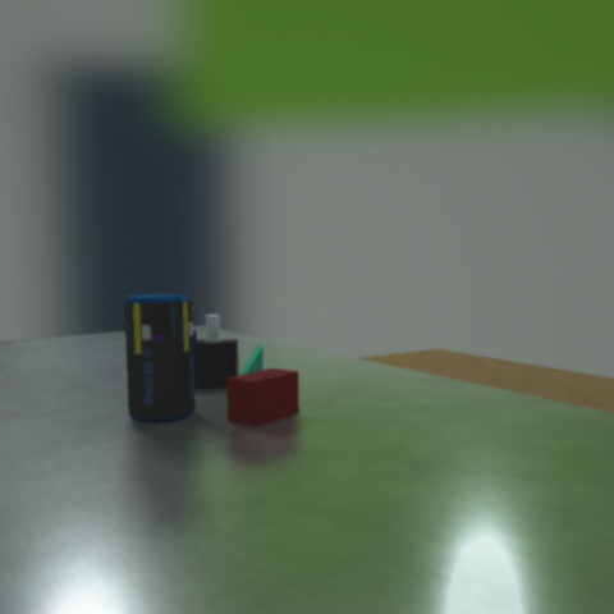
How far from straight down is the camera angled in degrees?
85 deg
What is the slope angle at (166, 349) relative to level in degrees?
90 deg
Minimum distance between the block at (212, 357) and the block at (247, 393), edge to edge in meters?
0.118 m
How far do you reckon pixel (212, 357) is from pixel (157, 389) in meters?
0.169 m
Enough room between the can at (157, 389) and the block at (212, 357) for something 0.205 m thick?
nope
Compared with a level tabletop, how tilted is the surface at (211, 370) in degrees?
90 deg
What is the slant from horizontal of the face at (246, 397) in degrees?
90 deg
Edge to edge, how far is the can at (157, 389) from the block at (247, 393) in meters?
0.042 m
